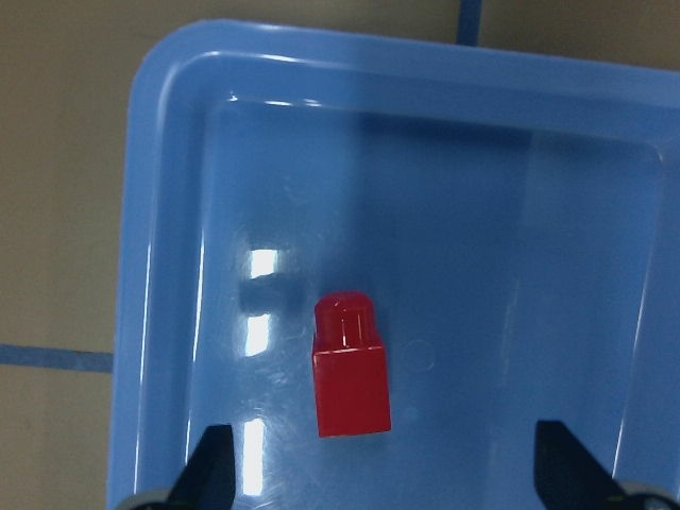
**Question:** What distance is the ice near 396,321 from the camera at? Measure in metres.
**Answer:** I don't see the ice anywhere in the frame.

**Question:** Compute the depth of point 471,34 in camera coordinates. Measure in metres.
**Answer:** Depth: 0.211 metres.

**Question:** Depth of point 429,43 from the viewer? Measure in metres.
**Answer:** Somewhere near 0.190 metres.

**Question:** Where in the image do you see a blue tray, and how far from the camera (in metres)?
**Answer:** 170,213, 0.197 metres

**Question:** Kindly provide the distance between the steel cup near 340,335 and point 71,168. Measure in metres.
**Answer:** No steel cup in view, so I can't say.

